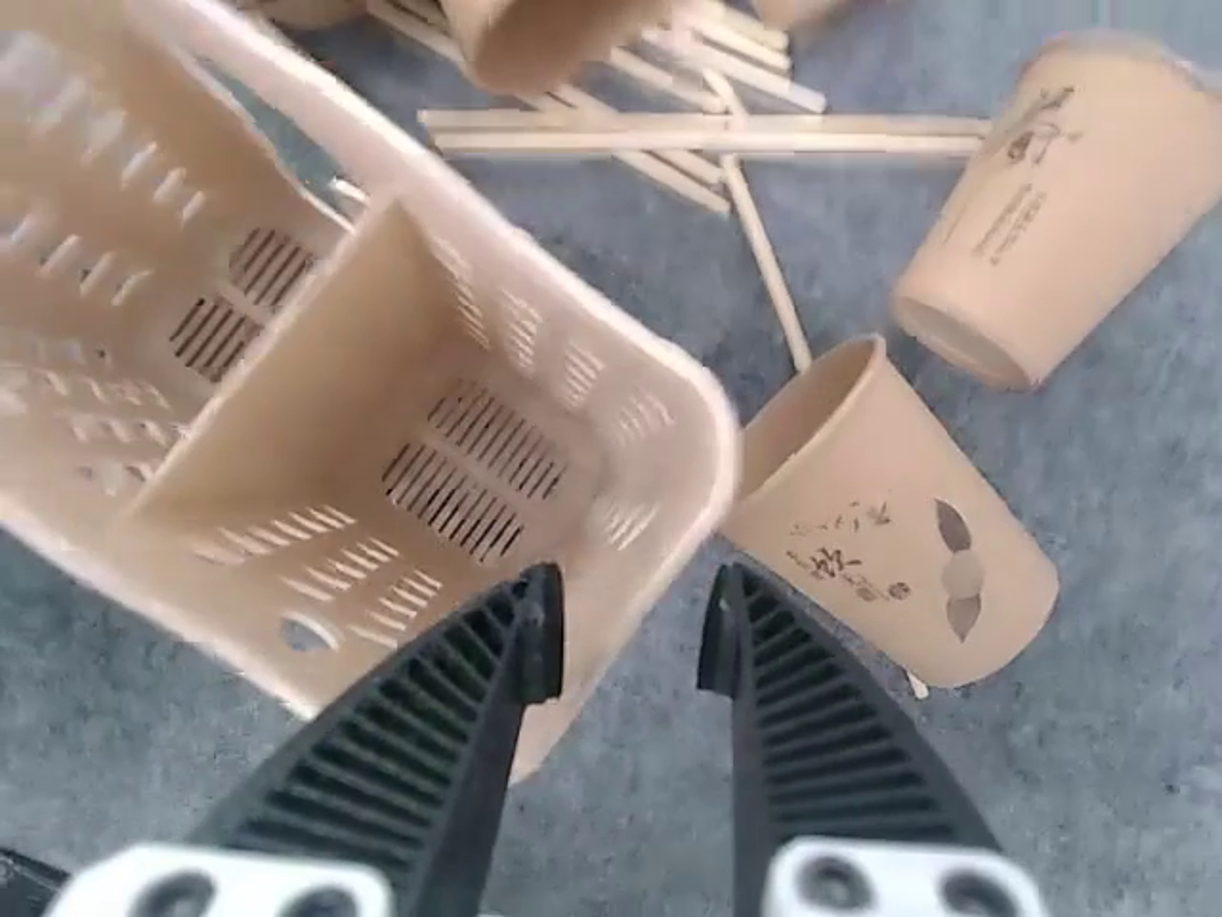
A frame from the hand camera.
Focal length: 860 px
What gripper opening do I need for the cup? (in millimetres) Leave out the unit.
59
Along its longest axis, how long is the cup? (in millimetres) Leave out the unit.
106
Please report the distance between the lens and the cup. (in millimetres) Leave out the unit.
224
